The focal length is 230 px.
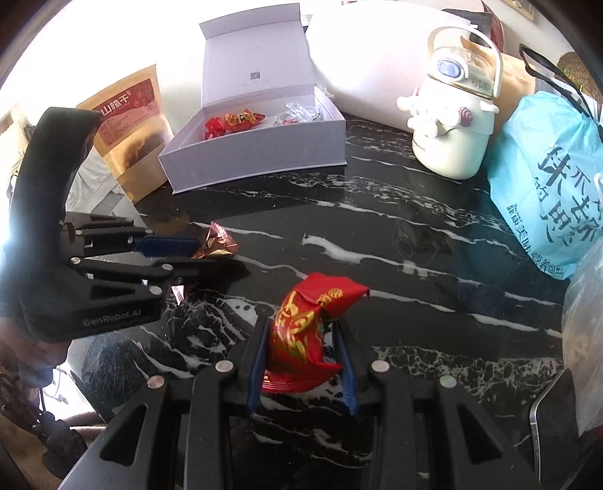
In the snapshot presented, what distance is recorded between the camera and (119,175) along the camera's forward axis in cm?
23.0

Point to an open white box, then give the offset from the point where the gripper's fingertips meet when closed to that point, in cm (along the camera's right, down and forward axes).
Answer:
(256, 162), offset (-5.0, -14.9, 11.6)

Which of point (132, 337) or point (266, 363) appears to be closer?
point (266, 363)

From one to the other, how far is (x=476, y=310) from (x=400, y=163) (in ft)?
0.651

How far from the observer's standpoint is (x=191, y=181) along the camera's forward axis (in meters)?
0.254

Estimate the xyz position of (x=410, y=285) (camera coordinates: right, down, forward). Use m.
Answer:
(0.082, 0.018, 0.158)

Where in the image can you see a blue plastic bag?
(554,181)

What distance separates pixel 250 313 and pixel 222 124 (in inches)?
12.64

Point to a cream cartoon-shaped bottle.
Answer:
(449, 128)

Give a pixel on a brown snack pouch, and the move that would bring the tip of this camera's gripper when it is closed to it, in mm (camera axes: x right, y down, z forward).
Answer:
(128,128), offset (-225, -210, 74)

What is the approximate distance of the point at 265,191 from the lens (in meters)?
0.238

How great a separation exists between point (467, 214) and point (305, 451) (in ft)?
0.830

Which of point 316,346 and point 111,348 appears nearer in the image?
point 316,346

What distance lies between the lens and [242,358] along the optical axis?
8.1 cm

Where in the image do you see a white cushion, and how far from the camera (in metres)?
(377,68), 0.262 metres

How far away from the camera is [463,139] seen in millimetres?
175

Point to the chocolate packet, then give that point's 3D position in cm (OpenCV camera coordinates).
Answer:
(219, 245), at (-6.3, -1.2, 17.3)

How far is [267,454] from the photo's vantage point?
3.95 inches

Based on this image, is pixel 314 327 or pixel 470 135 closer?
pixel 314 327

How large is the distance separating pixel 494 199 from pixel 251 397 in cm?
30.7

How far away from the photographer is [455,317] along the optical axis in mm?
137

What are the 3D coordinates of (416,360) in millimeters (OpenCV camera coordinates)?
(75, 64, 125)

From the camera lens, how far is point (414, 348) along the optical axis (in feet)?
0.427
